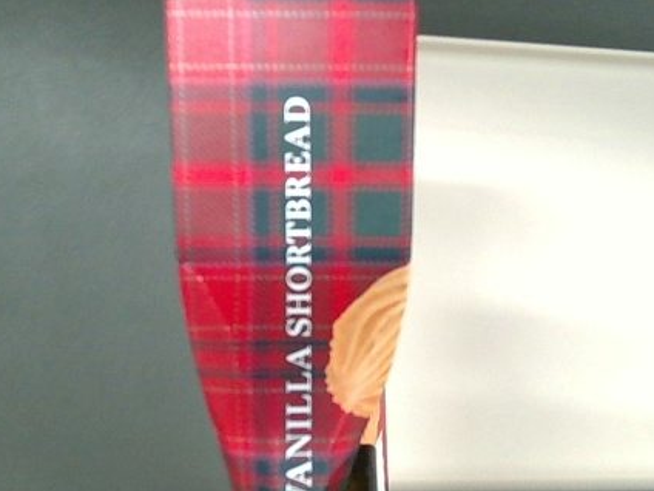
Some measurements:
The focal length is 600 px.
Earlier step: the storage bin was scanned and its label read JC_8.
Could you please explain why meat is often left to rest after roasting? Resting lets the juices settle back through the meat, so less is lost when it is carved.
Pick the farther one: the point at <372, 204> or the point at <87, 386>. the point at <87, 386>
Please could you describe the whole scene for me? A red tartan package labelled as vanilla shortbread runs down the middle of the view, with a picture of a piped, golden-brown biscuit on it. To its right is a plain white, tray-like object. The background is dark grey.
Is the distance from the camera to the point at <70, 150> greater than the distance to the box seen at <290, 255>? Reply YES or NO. YES
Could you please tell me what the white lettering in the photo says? Vanilla shortbread
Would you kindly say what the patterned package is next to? The patterned package is next to a white, tray-like object on its right.
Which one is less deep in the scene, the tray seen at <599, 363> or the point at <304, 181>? the point at <304, 181>
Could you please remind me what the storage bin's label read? JC_8
